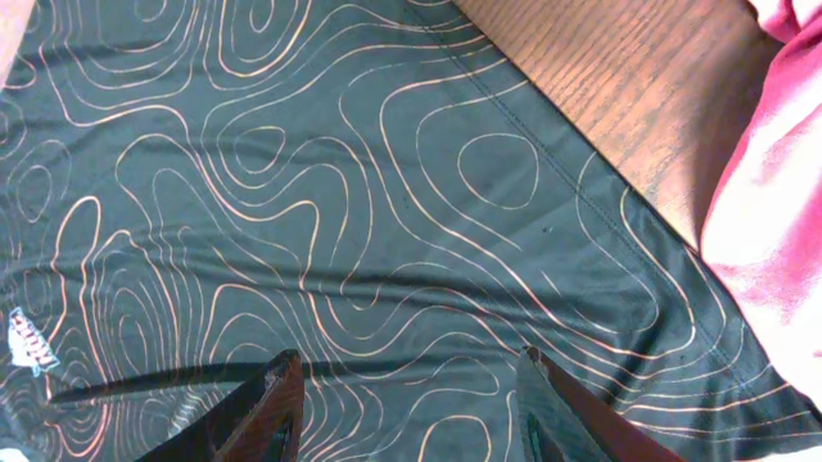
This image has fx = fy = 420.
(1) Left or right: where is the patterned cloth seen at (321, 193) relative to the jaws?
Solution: Should be left.
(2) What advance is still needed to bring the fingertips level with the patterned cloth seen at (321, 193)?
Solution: Around 179 millimeters forward.
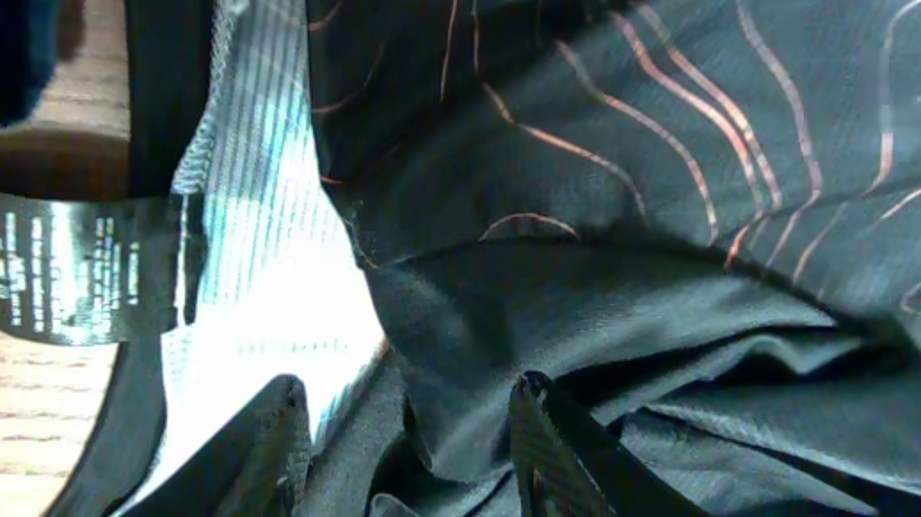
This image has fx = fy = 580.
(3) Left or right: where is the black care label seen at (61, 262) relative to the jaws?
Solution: Should be left.
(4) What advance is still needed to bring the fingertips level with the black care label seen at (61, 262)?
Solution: Around 15 millimeters forward.
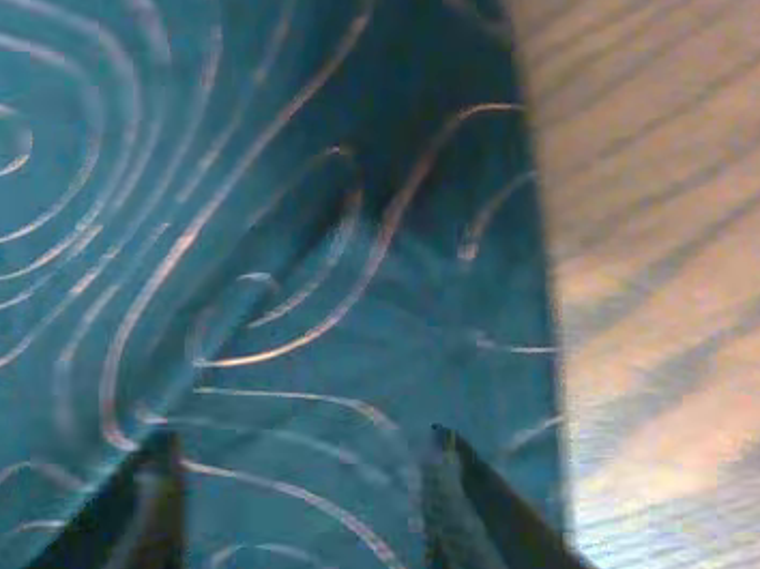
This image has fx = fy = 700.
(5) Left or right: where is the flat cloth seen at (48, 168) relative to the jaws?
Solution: Should be left.
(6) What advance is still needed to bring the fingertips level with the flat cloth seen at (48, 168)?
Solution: Around 104 millimeters forward.
